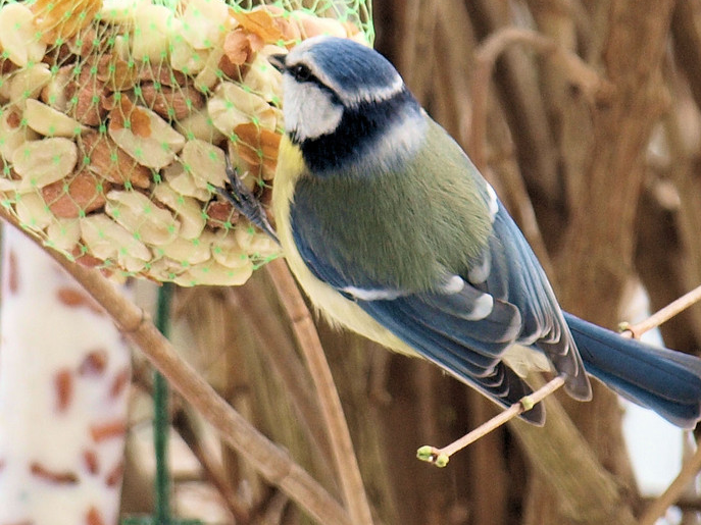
grip width for the blue tit bird (cm): 4
the blue tit bird long side (cm): 12
lens-to-pile of peanuts distance (cm): 39
